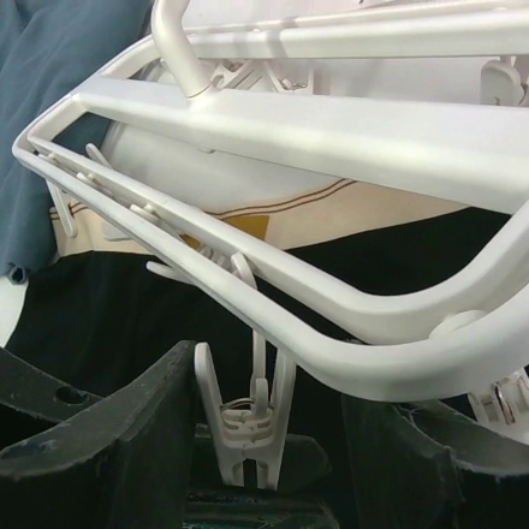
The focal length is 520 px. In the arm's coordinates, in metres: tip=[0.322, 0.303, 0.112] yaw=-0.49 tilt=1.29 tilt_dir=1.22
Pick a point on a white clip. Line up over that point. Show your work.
White clip: pixel (248, 421)
Where the gripper would land: (369, 399)
Offset right in the picture ≈ -0.006 m
Offset up in the picture ≈ -0.020 m
Picture right, in the arm's axes = (cos(yaw), sin(yaw)) = (cos(-0.49), sin(-0.49)) = (0.882, -0.471)
Picture up, in the arm's axes = (-sin(yaw), cos(yaw)) = (0.471, 0.882)
Move = offset right × picture right + offset up × picture up = -0.006 × (0.882, -0.471) + (-0.020) × (0.471, 0.882) = (-0.015, -0.015) m
Goal = tip + move = (0.322, 0.303) + (-0.015, -0.015) = (0.307, 0.288) m
Distance to move = √((-0.015)² + (-0.015)²) = 0.021 m
Lined up before moving (within 0.02 m)? 0.021 ≥ 0.02, so no
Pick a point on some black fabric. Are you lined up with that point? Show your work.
Black fabric: pixel (107, 315)
Where the gripper would land: (369, 399)
Offset right in the picture ≈ -0.159 m
Offset up in the picture ≈ 0.062 m
Picture right, in the arm's axes = (cos(yaw), sin(yaw)) = (cos(-0.49), sin(-0.49)) = (0.882, -0.471)
Picture up, in the arm's axes = (-sin(yaw), cos(yaw)) = (0.471, 0.882)
Move = offset right × picture right + offset up × picture up = -0.159 × (0.882, -0.471) + 0.062 × (0.471, 0.882) = (-0.111, 0.130) m
Goal = tip + move = (0.322, 0.303) + (-0.111, 0.130) = (0.211, 0.433) m
Distance to move = √((-0.111)² + 0.130²) = 0.171 m
Lined up (within 0.02 m)? 0.171 ≥ 0.02, so no
